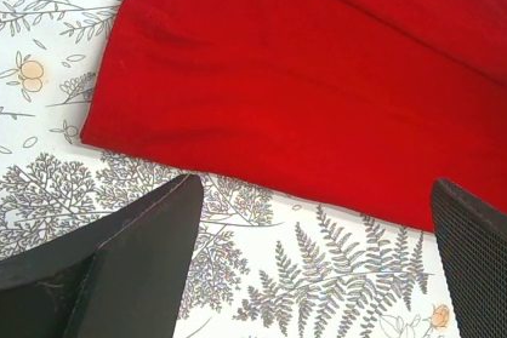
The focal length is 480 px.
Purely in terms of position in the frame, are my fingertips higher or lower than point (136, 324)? In the frame, the fingertips appear higher than point (136, 324).
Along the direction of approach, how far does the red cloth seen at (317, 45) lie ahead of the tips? 172 mm or so.
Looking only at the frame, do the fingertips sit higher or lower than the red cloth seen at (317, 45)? The fingertips are lower in the frame.
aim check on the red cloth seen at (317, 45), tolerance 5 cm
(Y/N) N
